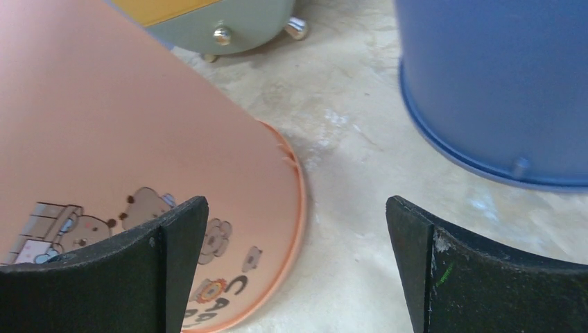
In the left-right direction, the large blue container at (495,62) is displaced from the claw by 9.5 centimetres to the right.
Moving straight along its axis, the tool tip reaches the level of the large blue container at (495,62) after 4.7 centimetres.
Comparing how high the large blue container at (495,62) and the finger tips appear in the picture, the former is higher.
